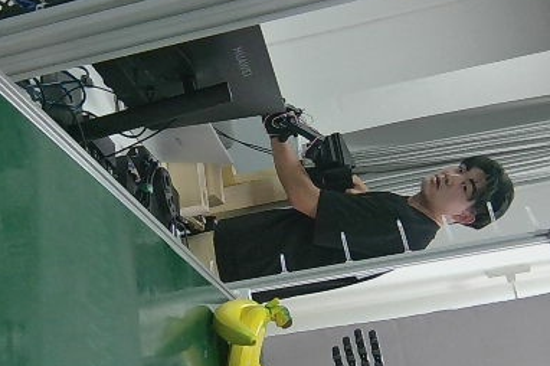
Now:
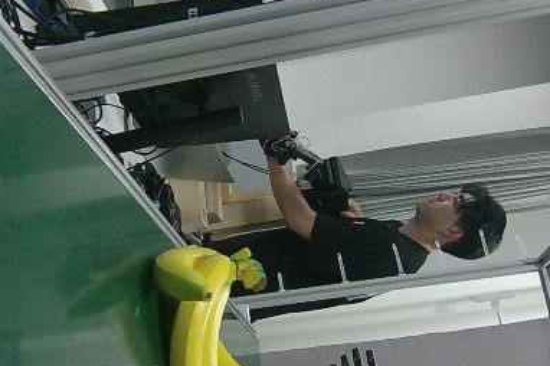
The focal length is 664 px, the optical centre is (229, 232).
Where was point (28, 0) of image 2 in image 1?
out of view
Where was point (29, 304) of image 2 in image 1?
out of view
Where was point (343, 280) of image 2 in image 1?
[348, 259]
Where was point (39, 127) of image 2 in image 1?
out of view
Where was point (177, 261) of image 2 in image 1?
moved
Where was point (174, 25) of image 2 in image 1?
out of view
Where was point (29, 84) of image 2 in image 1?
out of view
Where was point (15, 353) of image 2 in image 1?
out of view
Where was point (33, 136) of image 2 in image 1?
out of view
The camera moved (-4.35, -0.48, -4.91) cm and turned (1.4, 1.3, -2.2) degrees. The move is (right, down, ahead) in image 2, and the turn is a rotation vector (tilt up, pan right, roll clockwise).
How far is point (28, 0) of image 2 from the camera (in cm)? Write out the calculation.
In image 1: out of view, so can't triangulate
Depth ≈ 117.7 cm
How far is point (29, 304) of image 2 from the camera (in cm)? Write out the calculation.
In image 1: out of view, so can't triangulate
Depth ≈ 41.7 cm
